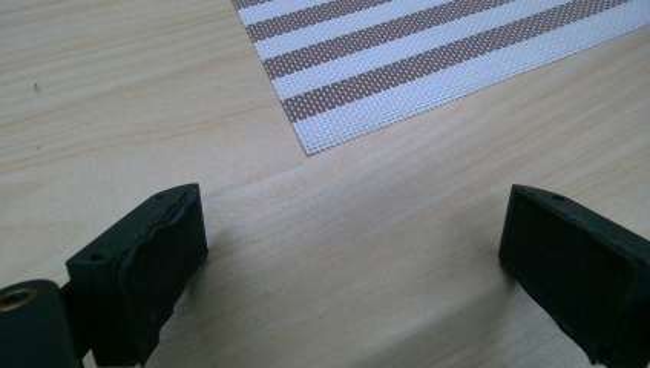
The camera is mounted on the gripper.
Prompt: How far is the point at (x=253, y=32) from me, looking through this camera? Answer in a sentence.
Response: From the viewpoint of this photo, the point at (x=253, y=32) is 14 centimeters away.

Prompt: Determine the distance from the point at (x=16, y=154) to the point at (x=364, y=115). Answer in a sentence.
Response: As the crow flies, the point at (x=16, y=154) to the point at (x=364, y=115) is 12 centimeters.

Prompt: What's the depth to the point at (x=408, y=224)? Answer in a sentence.
Response: The depth of the point at (x=408, y=224) is 10 centimeters.

